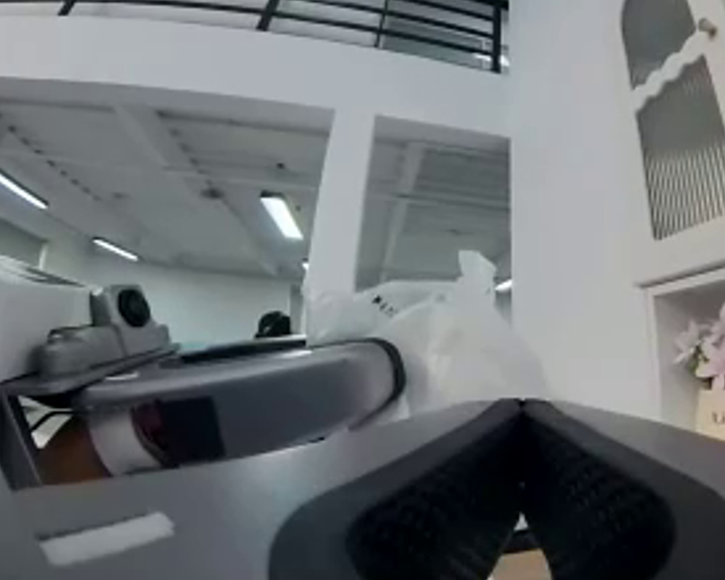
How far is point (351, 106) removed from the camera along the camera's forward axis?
6.565 feet

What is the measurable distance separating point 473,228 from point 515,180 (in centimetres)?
209.3

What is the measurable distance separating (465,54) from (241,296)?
200.00 inches

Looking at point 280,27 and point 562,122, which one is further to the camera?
point 280,27

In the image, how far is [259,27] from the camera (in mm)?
2265

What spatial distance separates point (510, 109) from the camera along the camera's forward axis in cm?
199.5

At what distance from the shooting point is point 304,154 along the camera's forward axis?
3032 mm

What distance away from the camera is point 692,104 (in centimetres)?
38.0

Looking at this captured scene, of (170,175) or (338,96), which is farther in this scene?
(170,175)

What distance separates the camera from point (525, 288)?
170.3cm

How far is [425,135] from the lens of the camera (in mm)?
2112

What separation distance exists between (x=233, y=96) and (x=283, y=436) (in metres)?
2.29

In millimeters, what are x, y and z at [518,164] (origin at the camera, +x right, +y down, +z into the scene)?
(761, -626, 1843)

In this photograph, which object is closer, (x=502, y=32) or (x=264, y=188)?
(x=502, y=32)

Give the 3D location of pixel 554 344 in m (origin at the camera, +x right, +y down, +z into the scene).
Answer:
(0.680, 0.224, 1.365)

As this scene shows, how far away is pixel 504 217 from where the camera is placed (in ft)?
11.63

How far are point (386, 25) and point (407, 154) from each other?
90.7 cm

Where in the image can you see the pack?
[438,315]
